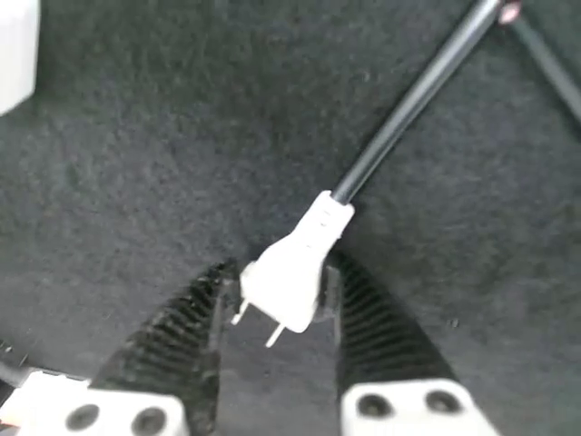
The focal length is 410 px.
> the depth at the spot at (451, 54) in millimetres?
85
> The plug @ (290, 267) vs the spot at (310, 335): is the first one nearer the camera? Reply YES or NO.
YES
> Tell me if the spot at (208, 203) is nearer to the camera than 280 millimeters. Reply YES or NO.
YES
